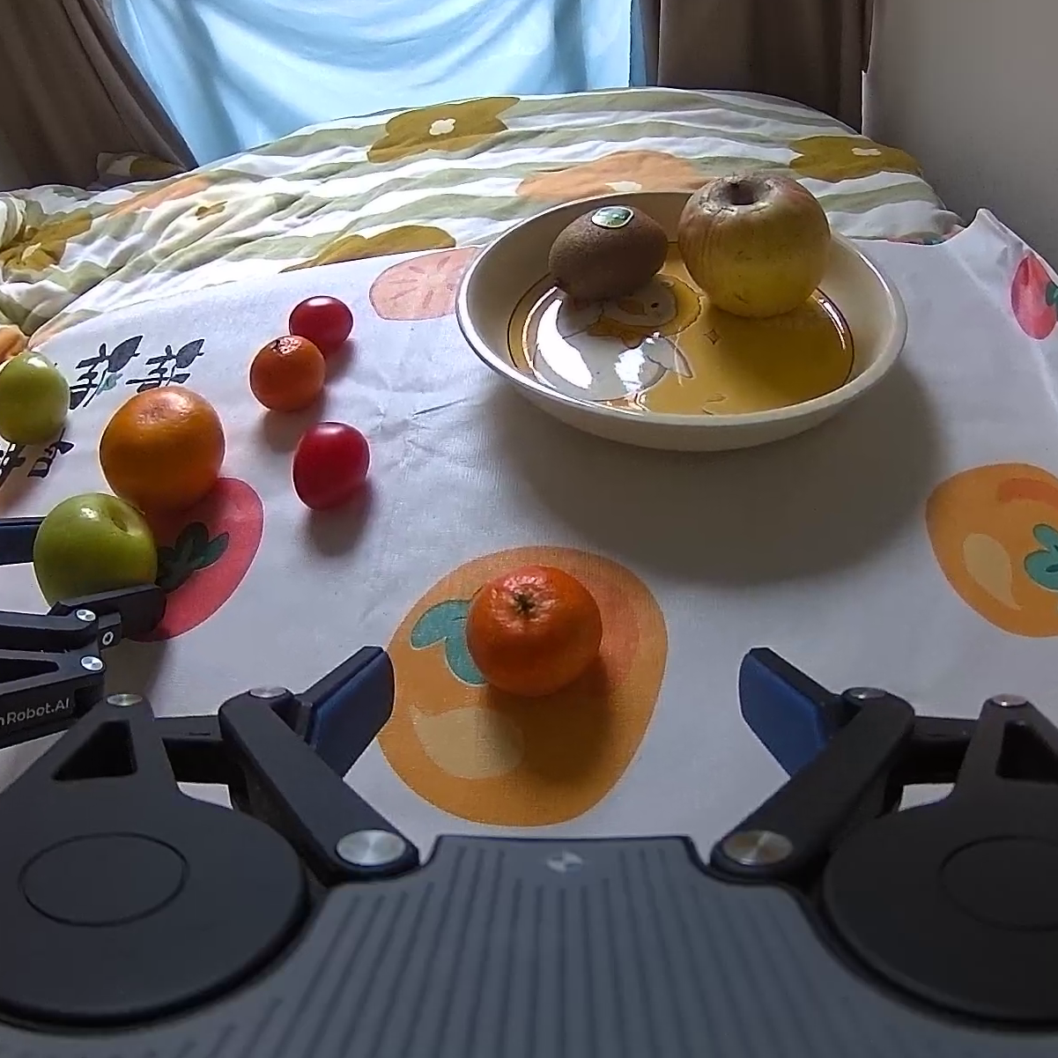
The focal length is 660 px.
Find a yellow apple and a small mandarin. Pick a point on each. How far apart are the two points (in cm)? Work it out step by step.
Yellow apple: pixel (756, 246), depth ~ 25.4 cm
Small mandarin: pixel (534, 632), depth ~ 17.6 cm
Difference across the image ~ 16.8 cm
Depth difference = 25.4 - 17.6 = 7.8 cm
Distance = sqrt(difference across the image**2 + depth difference**2) = sqrt(16.8**2 + 7.8**2) = 18.5 cm
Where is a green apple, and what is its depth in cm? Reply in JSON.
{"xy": [94, 546], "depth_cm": 19.3}
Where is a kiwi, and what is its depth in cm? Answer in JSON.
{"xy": [608, 252], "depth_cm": 29.3}
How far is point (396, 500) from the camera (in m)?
0.249
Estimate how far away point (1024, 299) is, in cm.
29.2
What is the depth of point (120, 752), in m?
0.073
